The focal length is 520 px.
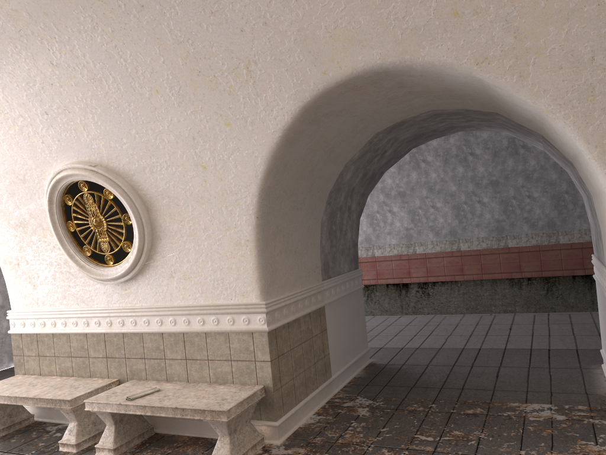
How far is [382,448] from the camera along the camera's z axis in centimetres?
423

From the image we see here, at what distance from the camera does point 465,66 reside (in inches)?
131

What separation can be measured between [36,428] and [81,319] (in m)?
1.29

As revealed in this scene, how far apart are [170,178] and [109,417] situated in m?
2.18

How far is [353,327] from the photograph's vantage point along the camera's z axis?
6.44m

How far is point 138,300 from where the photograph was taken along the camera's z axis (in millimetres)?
5132

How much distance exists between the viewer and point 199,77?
12.9 feet

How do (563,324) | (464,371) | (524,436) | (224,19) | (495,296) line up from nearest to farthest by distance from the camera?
(224,19), (524,436), (464,371), (563,324), (495,296)

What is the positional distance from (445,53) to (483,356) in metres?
4.48

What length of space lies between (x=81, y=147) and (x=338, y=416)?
3.46 meters

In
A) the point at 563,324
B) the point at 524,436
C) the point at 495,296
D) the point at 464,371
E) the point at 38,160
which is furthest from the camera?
the point at 495,296

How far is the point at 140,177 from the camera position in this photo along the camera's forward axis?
4.70m

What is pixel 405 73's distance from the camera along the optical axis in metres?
3.66

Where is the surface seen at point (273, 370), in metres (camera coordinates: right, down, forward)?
(-0.26, 1.24, 4.57)

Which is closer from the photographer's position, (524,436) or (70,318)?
(524,436)

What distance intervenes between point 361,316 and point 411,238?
19.0 feet

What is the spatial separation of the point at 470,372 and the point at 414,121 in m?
2.91

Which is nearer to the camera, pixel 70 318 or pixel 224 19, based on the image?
pixel 224 19

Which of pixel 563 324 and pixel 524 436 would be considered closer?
pixel 524 436

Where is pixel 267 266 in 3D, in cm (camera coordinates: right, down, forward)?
(-32, 34, 463)

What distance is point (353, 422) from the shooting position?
4.84m

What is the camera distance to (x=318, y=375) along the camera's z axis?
540cm

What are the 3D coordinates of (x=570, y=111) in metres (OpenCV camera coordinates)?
(1.66, -0.72, 3.26)
